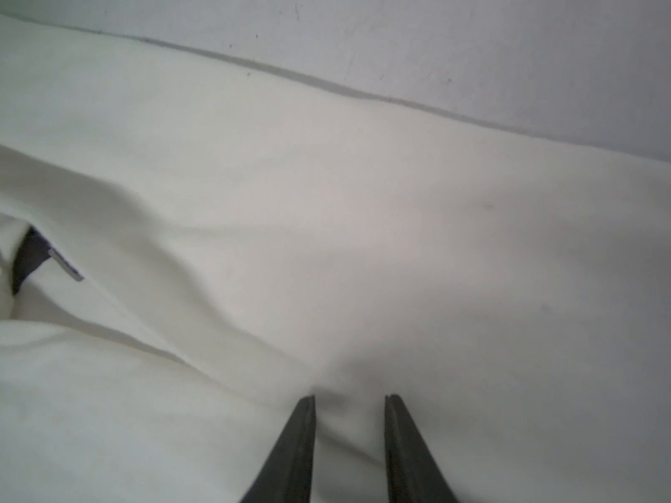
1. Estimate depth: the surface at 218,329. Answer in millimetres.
It's about 111 mm away.
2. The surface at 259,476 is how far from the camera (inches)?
It's roughly 2.5 in from the lens.
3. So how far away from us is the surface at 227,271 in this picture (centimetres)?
About 11.3 cm from the camera.
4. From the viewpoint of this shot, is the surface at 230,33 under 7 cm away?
no
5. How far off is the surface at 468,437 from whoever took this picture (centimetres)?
It's roughly 9.2 cm from the lens.
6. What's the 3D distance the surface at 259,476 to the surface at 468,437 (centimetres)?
Around 6.8 cm, point to point.
